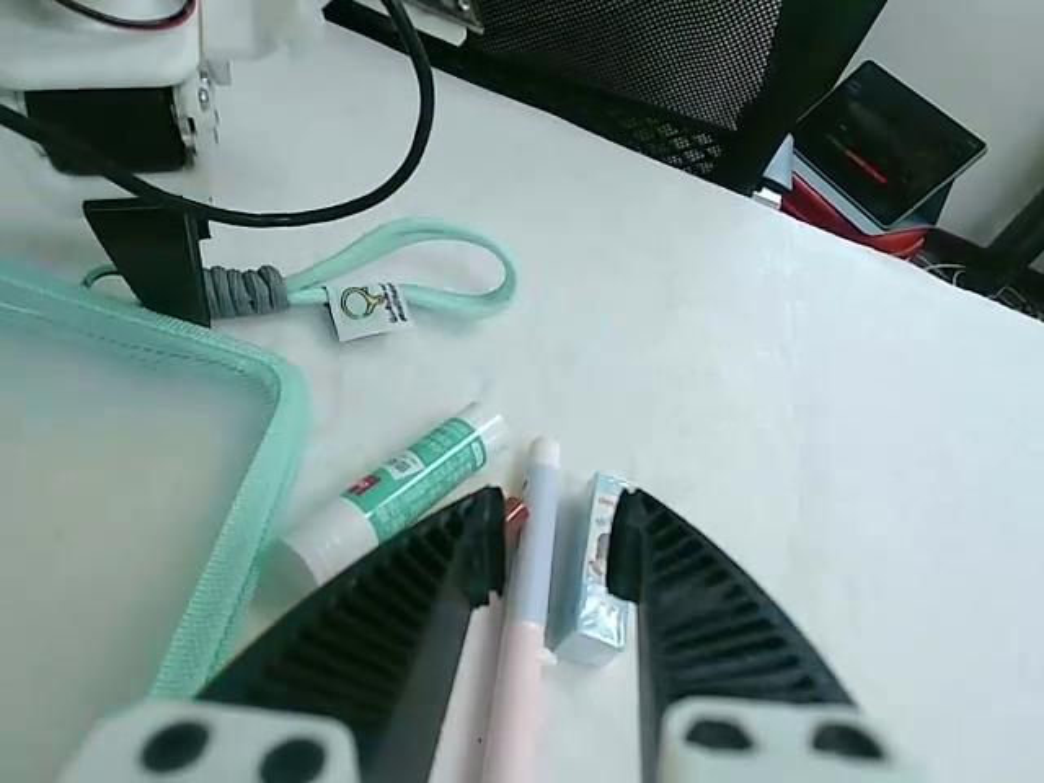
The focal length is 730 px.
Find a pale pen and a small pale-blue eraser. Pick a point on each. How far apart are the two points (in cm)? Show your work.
Pale pen: at (526, 606), depth ~ 21.6 cm
Small pale-blue eraser: at (588, 571), depth ~ 21.9 cm
Offset in the image plane ~ 2.1 cm
Depth offset = 21.9 - 21.6 = 0.3 cm
Straight-line distance = sqrt(offset in the image plane**2 + depth offset**2) = sqrt(2.1**2 + 0.3**2) = 2.1 cm
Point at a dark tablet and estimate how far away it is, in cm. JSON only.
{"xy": [889, 141], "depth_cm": 124.9}
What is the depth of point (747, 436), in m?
0.311
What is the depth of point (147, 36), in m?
0.172
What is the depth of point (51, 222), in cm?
26.4
